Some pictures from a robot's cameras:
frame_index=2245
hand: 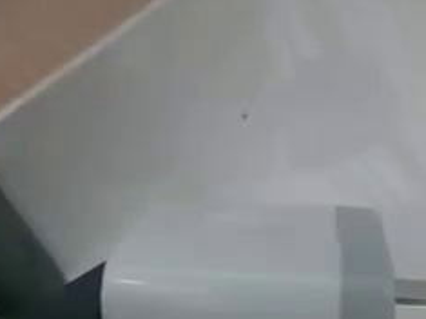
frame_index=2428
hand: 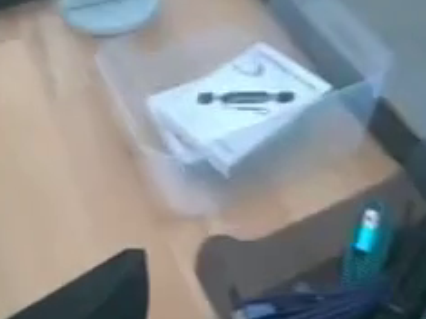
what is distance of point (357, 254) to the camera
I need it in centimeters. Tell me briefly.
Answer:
Estimated at 37.9 cm.
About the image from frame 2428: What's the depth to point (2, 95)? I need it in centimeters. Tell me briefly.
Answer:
Around 56.1 cm.
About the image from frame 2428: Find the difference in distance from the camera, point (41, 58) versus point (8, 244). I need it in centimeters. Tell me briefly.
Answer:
Something like 14.5 cm.
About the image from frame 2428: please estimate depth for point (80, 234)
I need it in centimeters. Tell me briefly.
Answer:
That's 44.9 cm.
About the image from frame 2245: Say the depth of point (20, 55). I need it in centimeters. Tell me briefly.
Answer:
14.7 cm or so.
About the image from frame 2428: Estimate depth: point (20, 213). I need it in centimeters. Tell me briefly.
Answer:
The depth is 46.6 cm.
